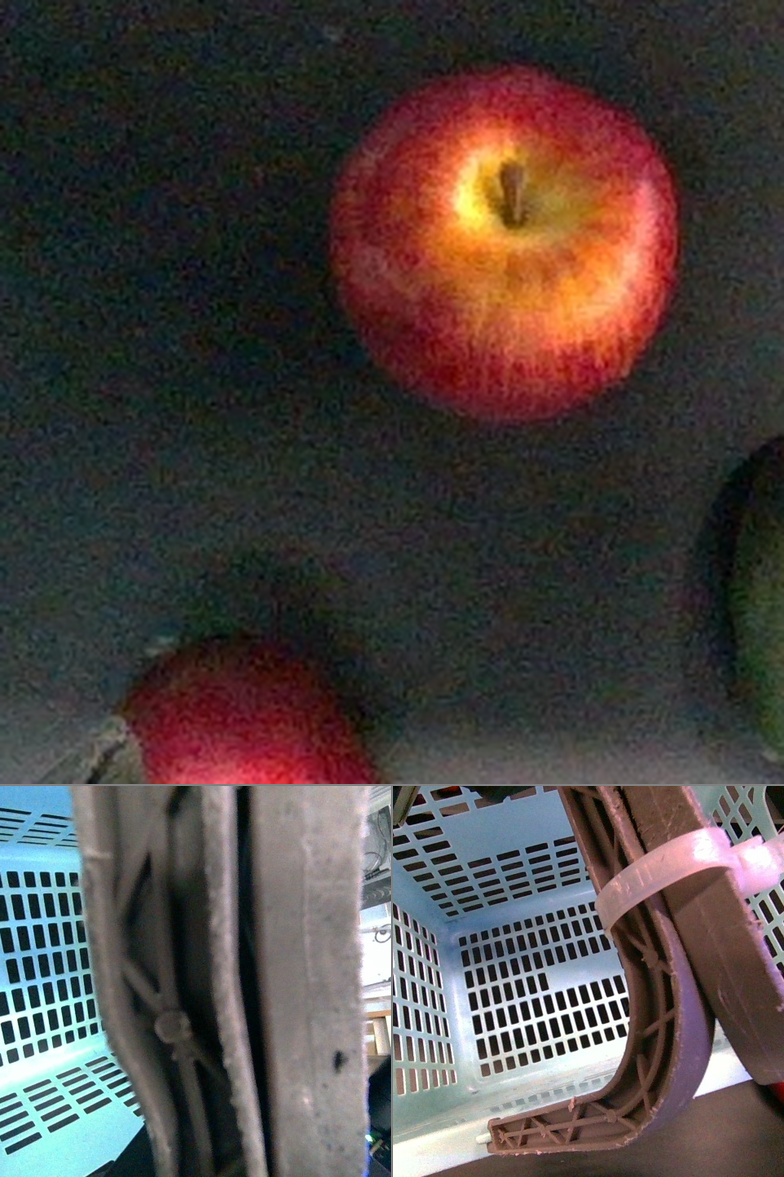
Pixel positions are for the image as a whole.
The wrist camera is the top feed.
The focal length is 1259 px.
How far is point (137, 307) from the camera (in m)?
0.331
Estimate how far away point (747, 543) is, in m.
0.299
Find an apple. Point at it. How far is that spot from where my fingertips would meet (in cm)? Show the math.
Where the fingertips would meet: at (654, 775), depth ~ 10.0 cm
Apple: at (502, 244), depth ~ 27.8 cm
Forward = object depth - fingertip depth = 27.8 - 10.0 = 17.8 cm
Right of the fingertips ~ -2.0 cm
Down from the fingertips ~ -7.8 cm
Total distance = sqrt(forward**2 + right**2 + down**2) = sqrt(17.8**2 + (-2.0)**2 + (-7.8)**2) = 19.5 cm
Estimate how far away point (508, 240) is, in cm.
27.9
